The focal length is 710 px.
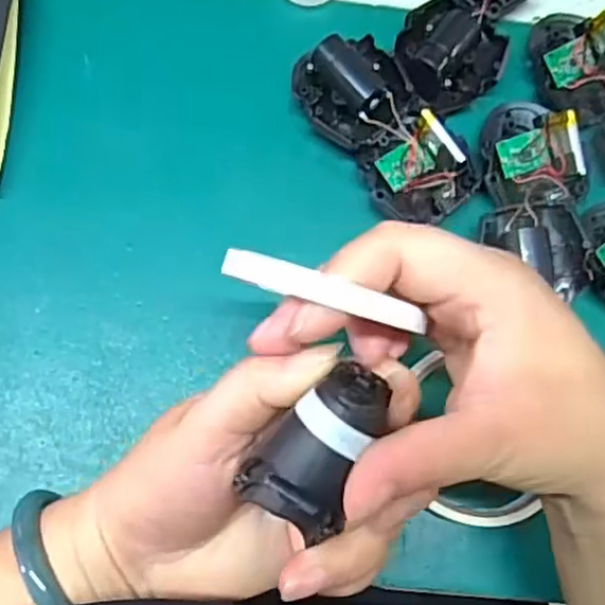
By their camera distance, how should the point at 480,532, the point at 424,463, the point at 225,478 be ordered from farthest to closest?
the point at 480,532, the point at 225,478, the point at 424,463

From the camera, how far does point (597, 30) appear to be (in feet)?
1.238

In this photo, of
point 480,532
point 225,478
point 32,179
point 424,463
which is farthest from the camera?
point 32,179

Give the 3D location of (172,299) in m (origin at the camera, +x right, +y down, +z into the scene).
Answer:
(-0.065, -0.001, 0.354)

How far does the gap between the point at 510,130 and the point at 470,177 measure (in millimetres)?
39

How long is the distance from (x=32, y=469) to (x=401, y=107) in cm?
25.1

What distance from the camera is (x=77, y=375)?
0.339 metres

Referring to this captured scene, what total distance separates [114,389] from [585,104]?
0.924ft

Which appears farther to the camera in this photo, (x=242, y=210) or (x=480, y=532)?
(x=242, y=210)

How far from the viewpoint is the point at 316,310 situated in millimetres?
224

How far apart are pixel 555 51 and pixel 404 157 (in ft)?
0.329

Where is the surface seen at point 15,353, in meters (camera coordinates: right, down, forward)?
(-0.138, 0.025, 0.340)

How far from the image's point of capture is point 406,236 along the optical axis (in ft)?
0.739

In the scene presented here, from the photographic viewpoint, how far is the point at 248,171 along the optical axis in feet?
1.228

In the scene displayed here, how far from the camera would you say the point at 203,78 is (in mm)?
384

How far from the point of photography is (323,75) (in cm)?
36.3

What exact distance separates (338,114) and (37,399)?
0.203 m

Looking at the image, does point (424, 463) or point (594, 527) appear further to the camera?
point (594, 527)

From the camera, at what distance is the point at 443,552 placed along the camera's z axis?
0.328 metres

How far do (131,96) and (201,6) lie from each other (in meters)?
0.062

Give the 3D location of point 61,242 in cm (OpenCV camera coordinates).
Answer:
(-11.9, -2.9, 35.5)

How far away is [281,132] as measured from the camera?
379 mm
